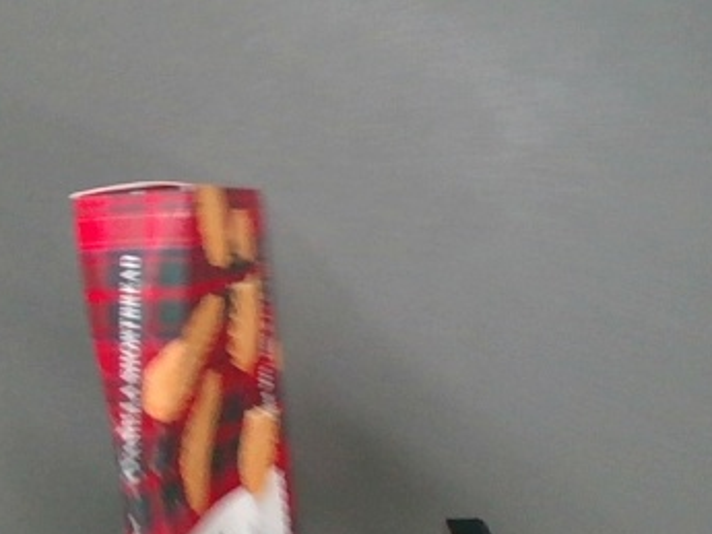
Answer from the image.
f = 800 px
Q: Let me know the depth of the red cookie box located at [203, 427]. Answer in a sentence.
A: The depth is 11.7 in.
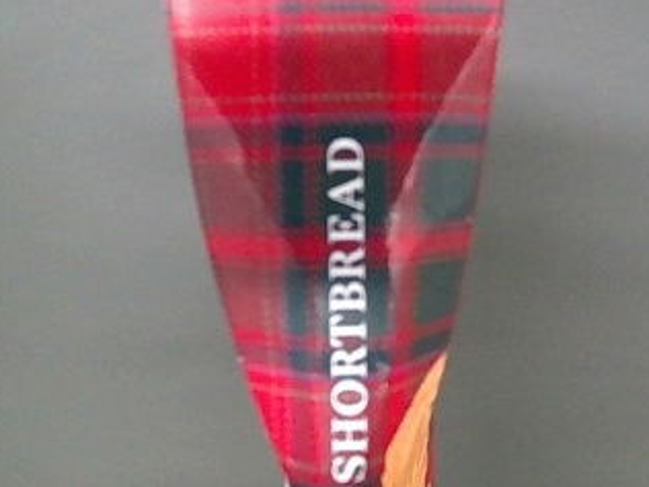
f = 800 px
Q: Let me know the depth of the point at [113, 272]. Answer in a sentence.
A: The depth is 16.6 in.
